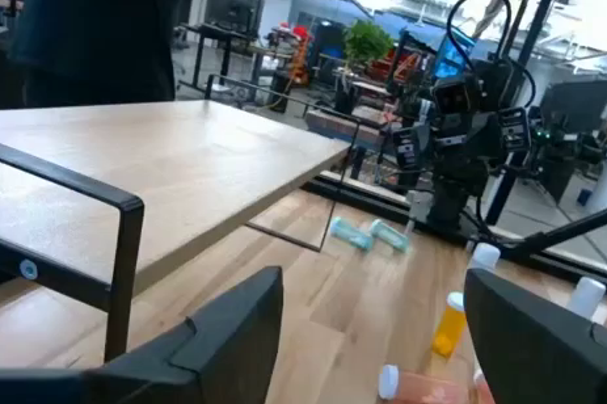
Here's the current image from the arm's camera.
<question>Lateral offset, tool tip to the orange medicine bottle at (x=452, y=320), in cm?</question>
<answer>right 9.6 cm</answer>
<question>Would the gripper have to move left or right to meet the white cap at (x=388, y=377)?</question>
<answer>right</answer>
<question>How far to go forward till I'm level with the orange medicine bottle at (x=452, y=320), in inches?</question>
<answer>10.2 in</answer>
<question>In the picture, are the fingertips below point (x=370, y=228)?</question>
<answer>yes</answer>
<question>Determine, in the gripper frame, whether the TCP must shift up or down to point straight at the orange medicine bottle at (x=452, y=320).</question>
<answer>down</answer>
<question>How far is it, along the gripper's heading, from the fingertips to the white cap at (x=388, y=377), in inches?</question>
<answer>7.1 in</answer>
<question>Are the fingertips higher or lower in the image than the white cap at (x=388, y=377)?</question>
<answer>higher</answer>
